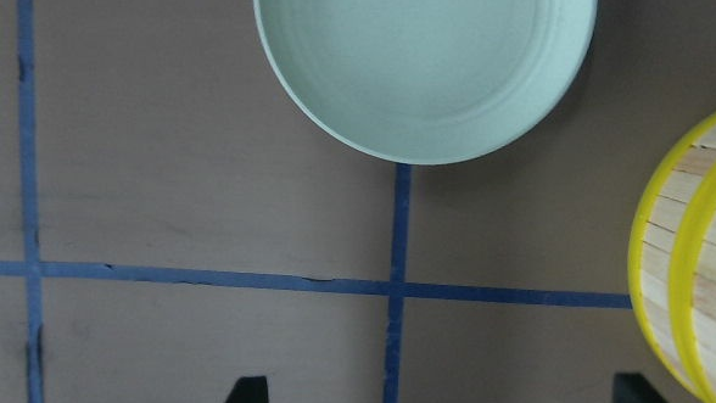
How far does the hand need to go straight ahead to be even with the pale green plate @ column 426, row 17?

about 20.3 centimeters

What up/down adjustment of the end effector, in its own frame, centers it on the pale green plate?

up 14.0 centimeters

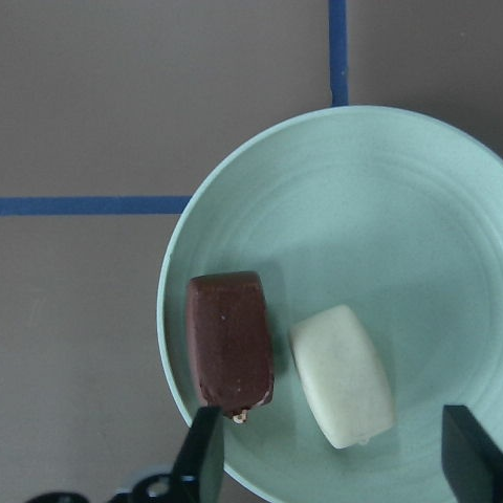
How far does the hand need to go straight ahead to be even with the pale green plate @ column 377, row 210?

about 10.3 centimeters

What up/down adjustment of the end effector, in its own frame, centers it on the pale green plate?

up 7.0 centimeters

